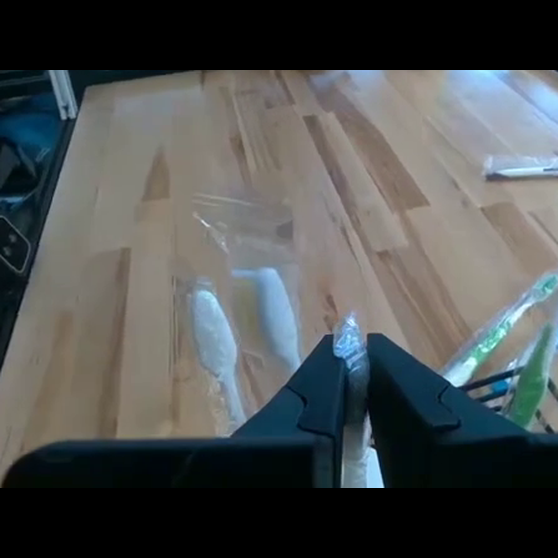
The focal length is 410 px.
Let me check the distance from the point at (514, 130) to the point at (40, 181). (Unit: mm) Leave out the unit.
594

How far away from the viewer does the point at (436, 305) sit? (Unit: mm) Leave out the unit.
326

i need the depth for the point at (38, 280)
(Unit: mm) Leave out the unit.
402

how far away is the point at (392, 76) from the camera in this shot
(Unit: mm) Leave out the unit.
616

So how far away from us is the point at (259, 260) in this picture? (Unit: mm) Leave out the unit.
385

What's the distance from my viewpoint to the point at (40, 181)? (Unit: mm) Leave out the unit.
518

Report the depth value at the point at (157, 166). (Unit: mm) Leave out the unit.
513

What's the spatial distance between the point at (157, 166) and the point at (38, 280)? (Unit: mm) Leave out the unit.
195

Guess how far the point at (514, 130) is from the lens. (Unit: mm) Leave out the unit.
483

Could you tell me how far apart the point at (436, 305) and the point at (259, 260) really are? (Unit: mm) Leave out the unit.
166

